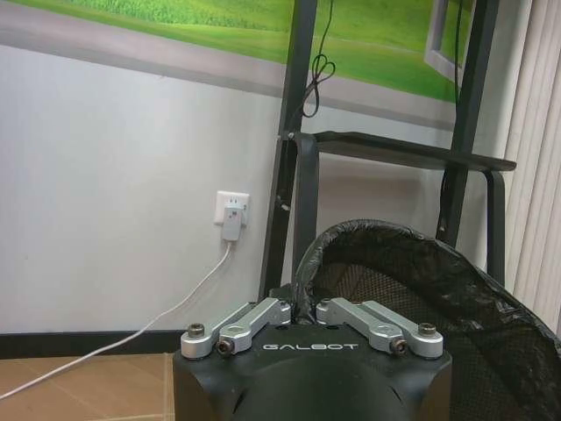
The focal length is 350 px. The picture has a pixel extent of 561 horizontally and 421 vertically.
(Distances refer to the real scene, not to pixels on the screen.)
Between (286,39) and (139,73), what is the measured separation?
14.58 inches

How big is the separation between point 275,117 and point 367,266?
687mm

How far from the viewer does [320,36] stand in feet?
2.956

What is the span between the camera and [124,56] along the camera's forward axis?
774 mm

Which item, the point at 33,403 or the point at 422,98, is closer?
the point at 33,403

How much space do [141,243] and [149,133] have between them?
0.872ft

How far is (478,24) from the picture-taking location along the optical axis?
91.8 cm

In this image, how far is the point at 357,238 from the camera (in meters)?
0.260

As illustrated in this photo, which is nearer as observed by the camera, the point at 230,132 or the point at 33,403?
the point at 33,403

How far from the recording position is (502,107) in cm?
95.2

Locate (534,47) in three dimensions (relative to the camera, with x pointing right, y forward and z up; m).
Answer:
(0.693, 0.941, 0.460)

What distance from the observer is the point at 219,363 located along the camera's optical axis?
0.125 meters

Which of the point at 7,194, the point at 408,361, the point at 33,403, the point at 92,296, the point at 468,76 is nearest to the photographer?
the point at 408,361

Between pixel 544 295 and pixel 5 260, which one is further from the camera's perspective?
pixel 544 295

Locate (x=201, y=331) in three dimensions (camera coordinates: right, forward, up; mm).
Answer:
(-32, 134, -46)

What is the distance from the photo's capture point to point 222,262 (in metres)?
0.911

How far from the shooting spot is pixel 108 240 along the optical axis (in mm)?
822

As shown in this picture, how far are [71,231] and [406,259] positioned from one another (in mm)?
781

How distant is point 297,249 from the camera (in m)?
0.641

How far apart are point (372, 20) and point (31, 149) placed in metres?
0.907

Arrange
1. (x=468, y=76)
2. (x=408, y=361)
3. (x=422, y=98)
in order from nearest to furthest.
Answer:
(x=408, y=361) < (x=468, y=76) < (x=422, y=98)

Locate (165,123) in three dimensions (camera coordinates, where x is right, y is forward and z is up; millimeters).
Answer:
(-279, 821, 219)

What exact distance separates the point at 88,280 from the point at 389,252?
2.570ft
